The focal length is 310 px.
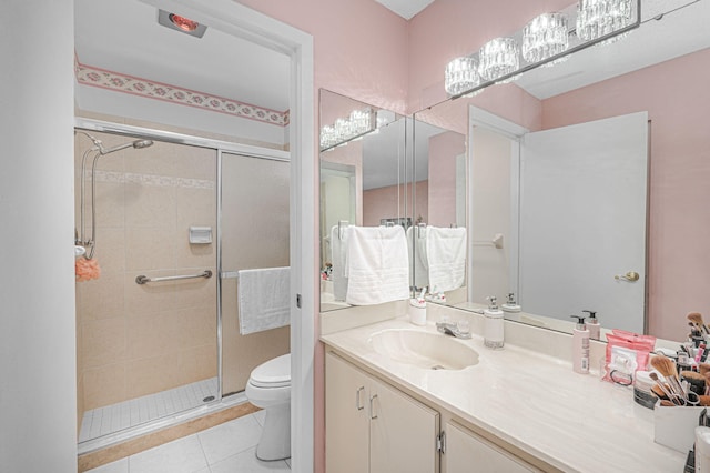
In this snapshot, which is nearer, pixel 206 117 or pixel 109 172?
pixel 109 172

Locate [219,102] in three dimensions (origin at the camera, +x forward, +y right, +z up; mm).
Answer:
(2559, -1127, 1109)

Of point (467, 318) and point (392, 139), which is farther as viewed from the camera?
point (392, 139)

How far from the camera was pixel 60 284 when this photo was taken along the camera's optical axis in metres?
0.49

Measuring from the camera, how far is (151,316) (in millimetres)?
2275

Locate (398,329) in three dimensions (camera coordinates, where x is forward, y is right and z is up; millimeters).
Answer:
(1430, 203, -429)

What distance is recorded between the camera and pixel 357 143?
1.51 m

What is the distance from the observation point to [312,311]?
1331 mm

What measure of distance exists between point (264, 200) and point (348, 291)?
1.39m

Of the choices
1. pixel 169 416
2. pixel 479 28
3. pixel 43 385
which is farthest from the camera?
pixel 169 416

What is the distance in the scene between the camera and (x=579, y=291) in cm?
105

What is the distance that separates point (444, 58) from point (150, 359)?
8.96 ft

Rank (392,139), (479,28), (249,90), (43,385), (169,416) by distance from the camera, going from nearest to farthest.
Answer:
1. (43,385)
2. (479,28)
3. (392,139)
4. (169,416)
5. (249,90)

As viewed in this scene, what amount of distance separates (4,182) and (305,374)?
120 cm

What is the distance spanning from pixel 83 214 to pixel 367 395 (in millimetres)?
2116

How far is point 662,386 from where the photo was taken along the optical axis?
0.66 m

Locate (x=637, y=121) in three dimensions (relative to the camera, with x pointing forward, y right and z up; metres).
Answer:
(0.92, 0.84, 0.34)

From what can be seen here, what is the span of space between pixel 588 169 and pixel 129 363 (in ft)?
9.44

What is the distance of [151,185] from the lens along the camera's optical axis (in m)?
2.24

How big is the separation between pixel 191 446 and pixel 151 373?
77cm

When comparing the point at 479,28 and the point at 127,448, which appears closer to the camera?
the point at 479,28

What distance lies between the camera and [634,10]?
3.08 ft

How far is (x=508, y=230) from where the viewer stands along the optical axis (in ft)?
4.07
